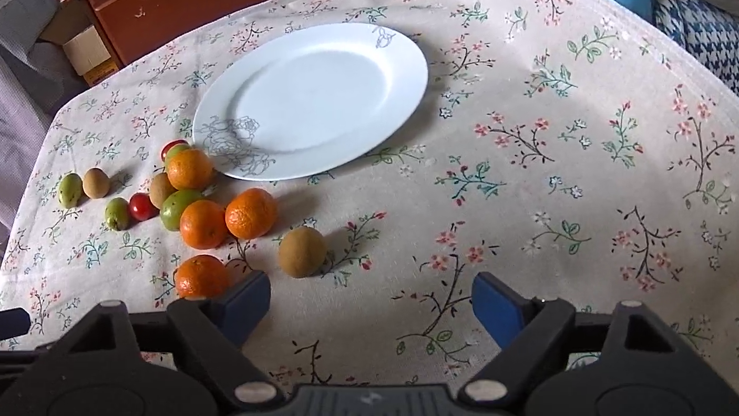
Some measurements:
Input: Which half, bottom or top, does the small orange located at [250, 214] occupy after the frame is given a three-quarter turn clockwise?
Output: bottom
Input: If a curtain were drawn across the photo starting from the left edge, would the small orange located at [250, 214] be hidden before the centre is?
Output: yes
